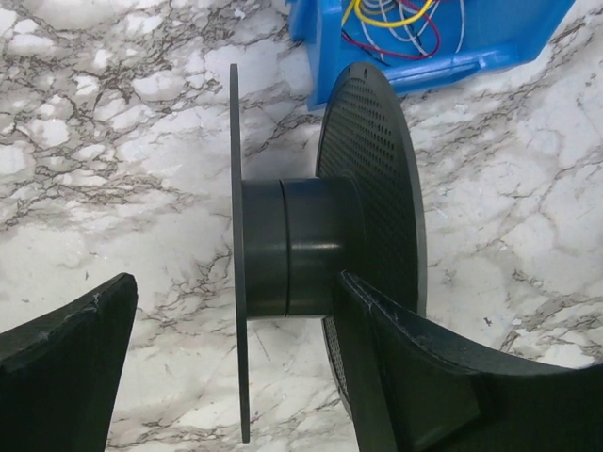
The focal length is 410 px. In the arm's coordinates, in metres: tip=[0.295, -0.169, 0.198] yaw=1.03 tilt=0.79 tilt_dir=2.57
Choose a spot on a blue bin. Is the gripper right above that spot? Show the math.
Blue bin: pixel (512, 25)
Going straight down, the gripper lands at: (237, 263)
Error right in the image ≈ 0.183 m
Error up in the image ≈ 0.145 m
Image right, in the arm's axes = (cos(yaw), sin(yaw)) = (cos(1.03), sin(1.03)) = (0.515, 0.857)
Image up, in the arm's axes = (-sin(yaw), cos(yaw)) = (-0.857, 0.515)
Move = error right × image right + error up × image up = 0.183 × (0.515, 0.857) + 0.145 × (-0.857, 0.515) = (-0.030, 0.232) m
New position = tip + move = (0.295, -0.169) + (-0.030, 0.232) = (0.265, 0.063) m
Length of the move = √((-0.030)² + 0.232²) = 0.234 m
Lined up (within 0.02 m)? 0.234 ≥ 0.02, so no
